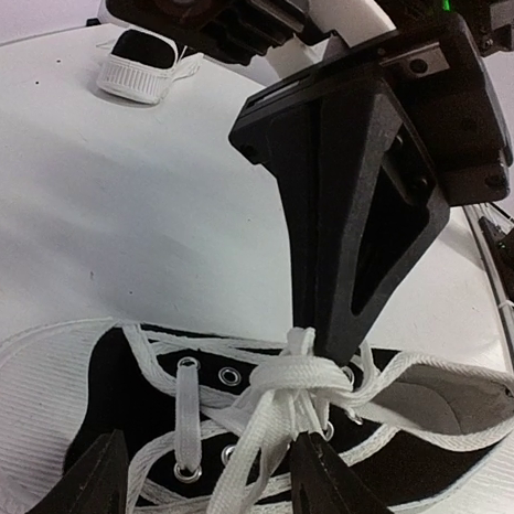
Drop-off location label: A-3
how much up/down does the arm need to go, in the gripper frame, to face the knot at (x=330, y=379) straight on
Measure in cm. Number only. Count down as positive. Answer: -1.8
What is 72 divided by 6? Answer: 72 divided by 6 is 12.
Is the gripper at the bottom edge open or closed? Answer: It is open.
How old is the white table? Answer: I can't tell the table's age from a photo.
Where is the knot at (x=330, y=379) left-right relative to the gripper fingers, and how far? Measure in cm. Number only. Use signs: + is right. Answer: 3.0
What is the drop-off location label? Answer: The drop-off location label is A-3.
What's the approach-axis offset to the knot at (x=330, y=379) from the fingertips? Measure in cm. Number only. Answer: 0.8
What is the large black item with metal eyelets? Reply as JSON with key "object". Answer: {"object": "shoe"}
